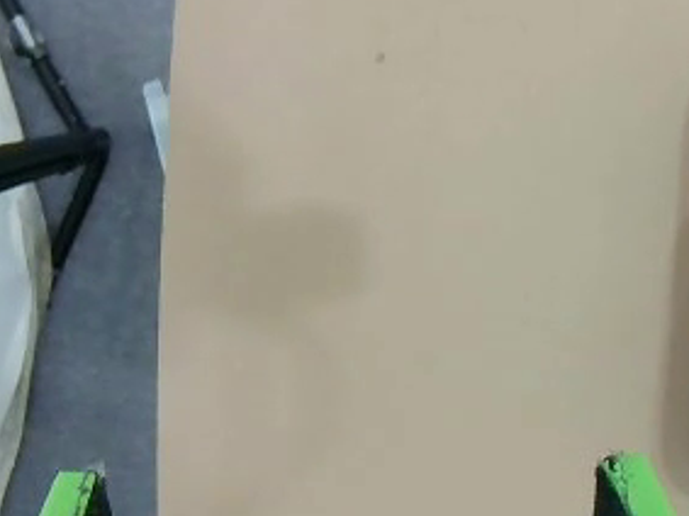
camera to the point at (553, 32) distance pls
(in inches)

12.4 in

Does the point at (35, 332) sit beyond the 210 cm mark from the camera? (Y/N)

N

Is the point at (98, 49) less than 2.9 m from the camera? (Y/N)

Y

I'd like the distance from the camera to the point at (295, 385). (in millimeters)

342 mm

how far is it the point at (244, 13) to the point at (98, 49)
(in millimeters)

951 mm

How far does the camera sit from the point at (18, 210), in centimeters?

109.3 cm

